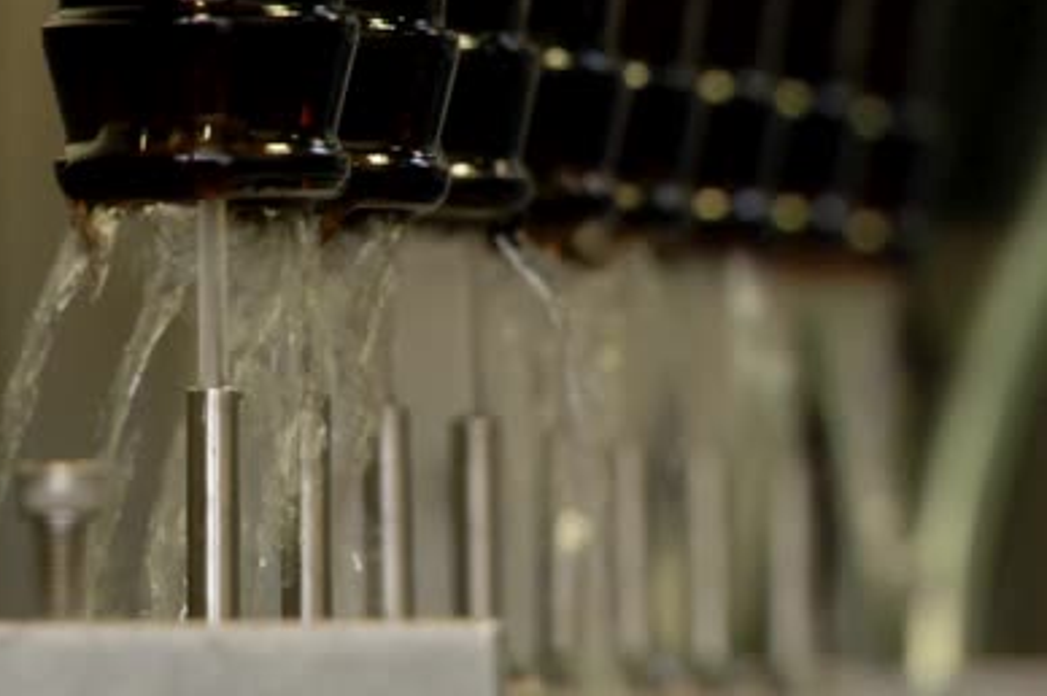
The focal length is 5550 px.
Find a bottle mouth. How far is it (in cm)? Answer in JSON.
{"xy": [201, 101], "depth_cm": 50.9}
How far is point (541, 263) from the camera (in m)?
0.617
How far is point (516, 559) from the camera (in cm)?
76.0
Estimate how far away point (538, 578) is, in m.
0.760
